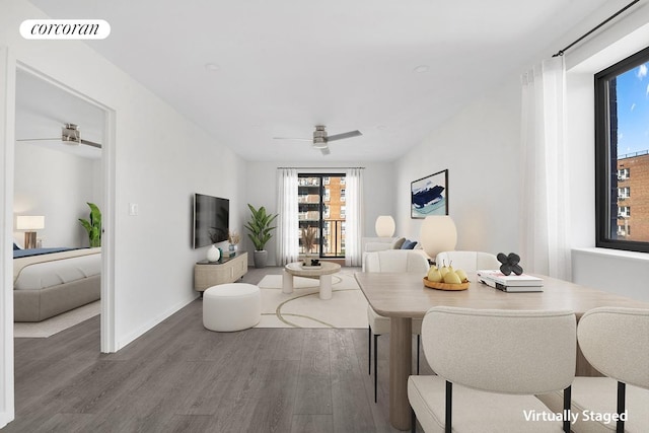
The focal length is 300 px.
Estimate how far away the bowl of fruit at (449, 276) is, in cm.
167.2
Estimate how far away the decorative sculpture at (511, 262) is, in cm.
175.2
